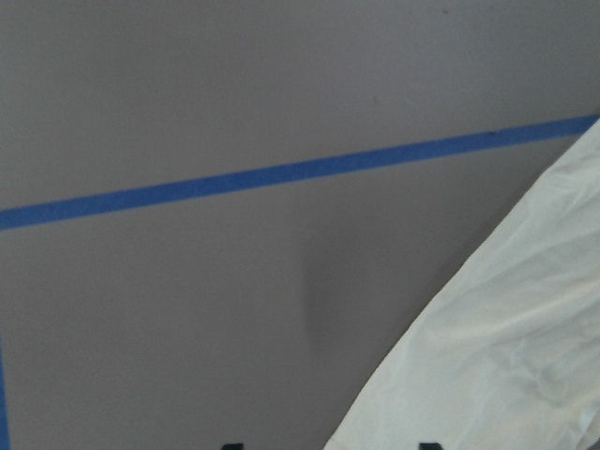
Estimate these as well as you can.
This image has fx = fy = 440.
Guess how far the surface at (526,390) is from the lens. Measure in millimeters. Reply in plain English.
The surface at (526,390) sits 217 mm from the camera.
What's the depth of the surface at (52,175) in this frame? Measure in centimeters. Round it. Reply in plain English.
Seen from the camera, the surface at (52,175) lies at a depth of 21 cm.
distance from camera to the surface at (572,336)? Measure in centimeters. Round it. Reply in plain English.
Looking through the camera, the surface at (572,336) is about 22 cm away.
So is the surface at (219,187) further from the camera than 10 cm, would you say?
yep
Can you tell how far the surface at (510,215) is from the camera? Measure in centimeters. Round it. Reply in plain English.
The surface at (510,215) sits 23 cm from the camera.
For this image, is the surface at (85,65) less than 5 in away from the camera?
nope
